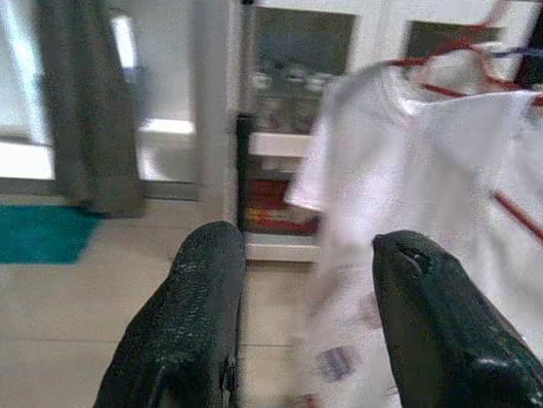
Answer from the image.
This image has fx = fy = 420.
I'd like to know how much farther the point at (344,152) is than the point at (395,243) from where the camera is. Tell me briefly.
My estimate is 537 millimetres.
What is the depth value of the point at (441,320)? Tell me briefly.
Around 67 millimetres.
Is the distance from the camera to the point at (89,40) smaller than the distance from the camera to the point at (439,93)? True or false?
false
